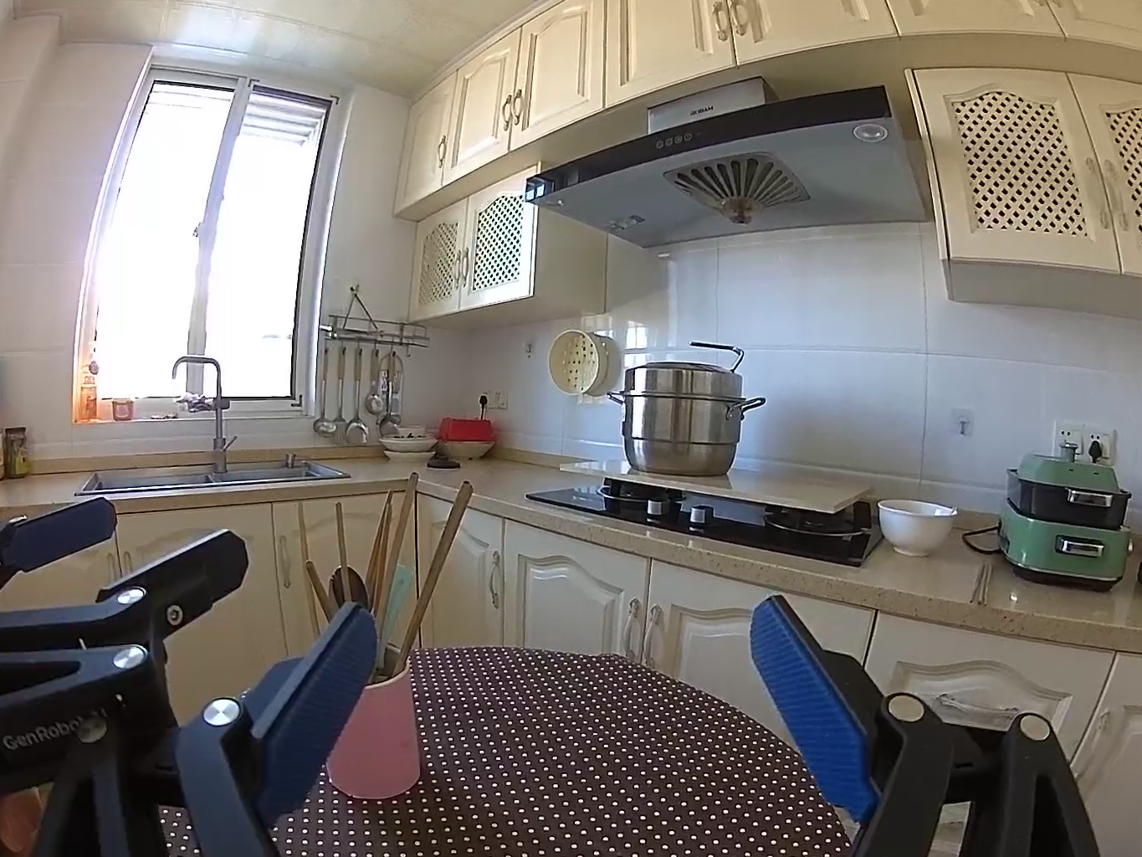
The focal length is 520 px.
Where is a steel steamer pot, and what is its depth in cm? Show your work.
Pixel: (683, 408)
Edges: (623, 441), (741, 395)
Span in pixels = √((741 − 623)² + (441 − 395)²) = 127 px
True span ≈ 29.1 cm
Distance from the camera = focal length × true span / span in pixels = 520 × 29.1 / 127 = 119.1 cm
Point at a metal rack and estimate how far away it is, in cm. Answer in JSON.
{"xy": [349, 330], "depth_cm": 180.7}
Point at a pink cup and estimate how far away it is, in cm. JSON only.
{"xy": [376, 752], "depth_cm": 32.4}
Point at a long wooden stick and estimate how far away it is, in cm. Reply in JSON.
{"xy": [400, 662], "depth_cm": 36.1}
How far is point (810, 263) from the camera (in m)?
1.181
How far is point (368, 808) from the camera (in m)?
0.313
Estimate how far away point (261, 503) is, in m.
1.135
